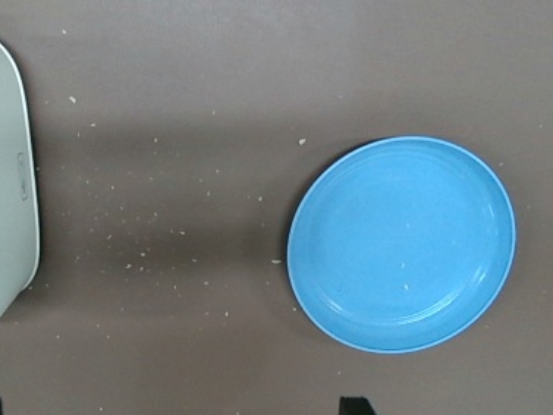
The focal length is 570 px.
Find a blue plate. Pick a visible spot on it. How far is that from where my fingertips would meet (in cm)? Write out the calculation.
Where the fingertips would meet: pixel (173, 409), depth ~ 16.4 cm
Blue plate: pixel (404, 232), depth ~ 50.4 cm
Forward = object depth - fingertip depth = 50.4 - 16.4 = 34.0 cm
Right of the fingertips ~ 18.4 cm
Down from the fingertips ~ -2.8 cm
Distance = sqrt(forward**2 + right**2 + down**2) = sqrt(34.0**2 + 18.4**2 + (-2.8)**2) = 38.8 cm
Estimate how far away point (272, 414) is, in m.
0.556
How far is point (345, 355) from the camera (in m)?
0.541
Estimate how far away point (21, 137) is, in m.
0.447
